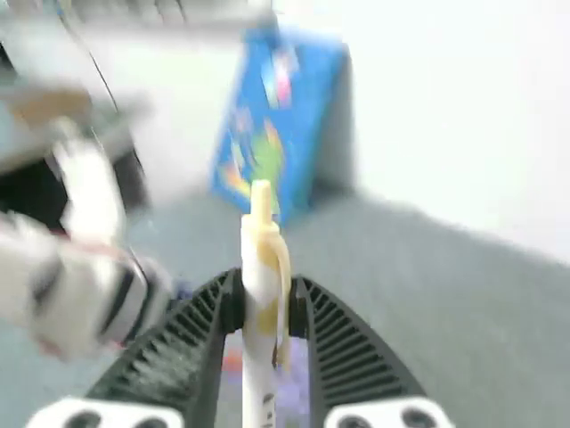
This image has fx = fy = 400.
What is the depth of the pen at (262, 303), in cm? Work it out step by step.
True size ~ 1.4 cm
Edge pixels: (245, 304), (287, 303)
Apparent size = sqrt((287 - 245)**2 + (304 - 303)**2) = 42 px
Distance from the camera = focal length * true size / apparent size = 400 * 1.4 / 42 = 13.3 cm
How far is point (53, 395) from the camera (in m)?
0.43
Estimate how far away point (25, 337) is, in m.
0.51
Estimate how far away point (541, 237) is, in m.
0.48
